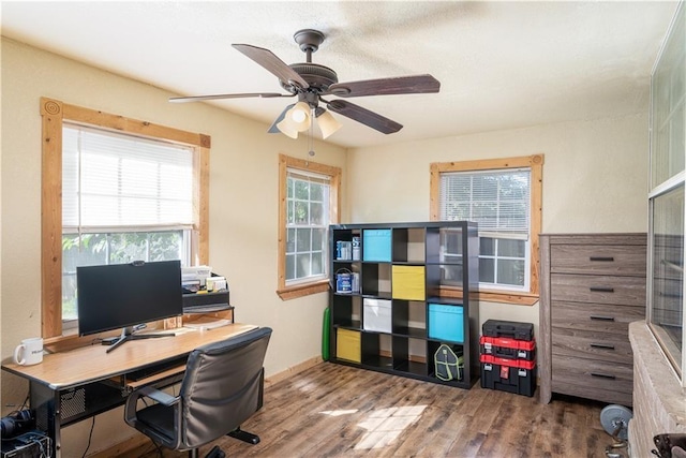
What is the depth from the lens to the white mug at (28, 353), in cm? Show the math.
Edges: (14, 351), (43, 351)
Physical size across the view ≈ 15.8 cm
Apparent size = 43 - 14 = 29 px
Focal length ≈ 400 px
Distance from the camera = focal length × physical size / apparent size = 400 × 15.8 / 29 = 217.9 cm
